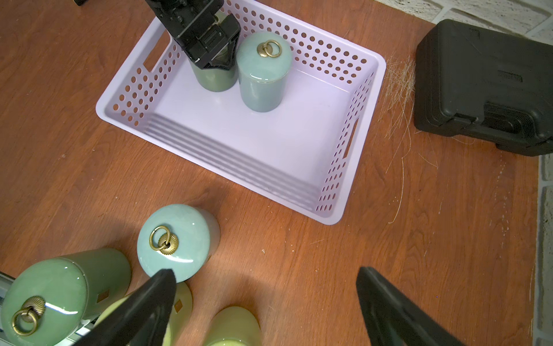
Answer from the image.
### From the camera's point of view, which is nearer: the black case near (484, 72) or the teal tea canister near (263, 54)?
the teal tea canister

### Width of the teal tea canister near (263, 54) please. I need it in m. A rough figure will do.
0.07 m

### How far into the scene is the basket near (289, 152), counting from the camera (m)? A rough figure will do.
0.34 m

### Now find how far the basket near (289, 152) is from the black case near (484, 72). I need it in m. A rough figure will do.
0.36 m

